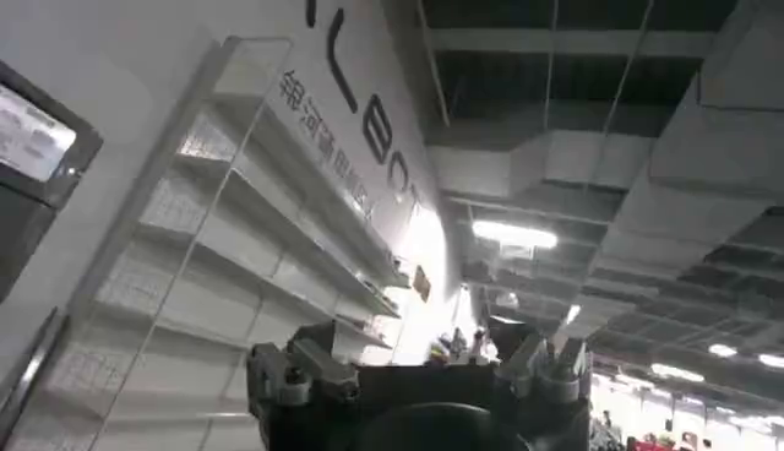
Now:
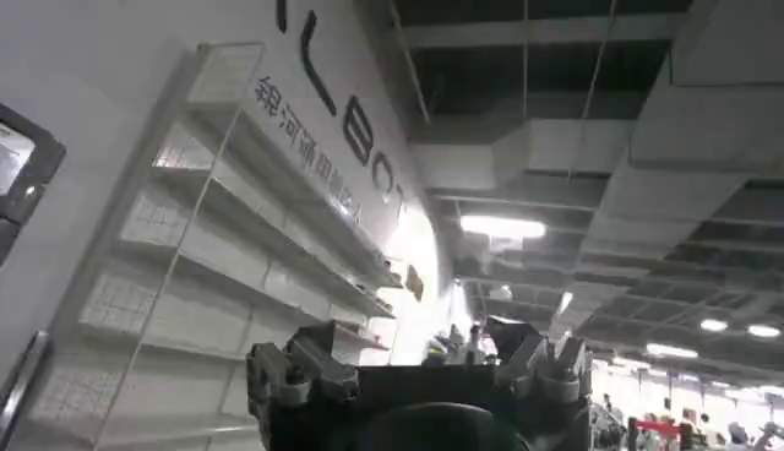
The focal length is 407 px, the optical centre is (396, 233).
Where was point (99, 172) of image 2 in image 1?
[125, 156]
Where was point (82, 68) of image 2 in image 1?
[117, 54]
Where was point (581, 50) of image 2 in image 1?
[607, 64]
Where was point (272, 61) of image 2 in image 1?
[298, 56]
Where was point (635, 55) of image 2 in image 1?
[662, 72]
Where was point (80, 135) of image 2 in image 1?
[110, 119]
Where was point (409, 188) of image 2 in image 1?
[424, 189]
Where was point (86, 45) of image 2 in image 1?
[122, 33]
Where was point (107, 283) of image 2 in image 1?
[125, 265]
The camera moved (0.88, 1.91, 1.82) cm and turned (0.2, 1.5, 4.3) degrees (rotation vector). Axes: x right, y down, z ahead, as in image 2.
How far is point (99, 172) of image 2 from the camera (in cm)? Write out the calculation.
In image 1: (125, 156)
Lens distortion: small
Without the rotation = (125, 156) rotated by (-0.2, -1.5, -4.3) degrees = (104, 177)
Disparity in x = 104 - 99 = 5 px, too small to triangulate
Depth by eye ≈ 149.8 cm
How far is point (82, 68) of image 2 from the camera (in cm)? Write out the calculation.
In image 1: (117, 54)
Lens distortion: small
Without the rotation = (117, 54) rotated by (-0.2, -1.5, -4.3) degrees = (89, 74)
Disparity in x = 89 - 82 = 7 px, too small to triangulate
Depth by eye ≈ 141.8 cm
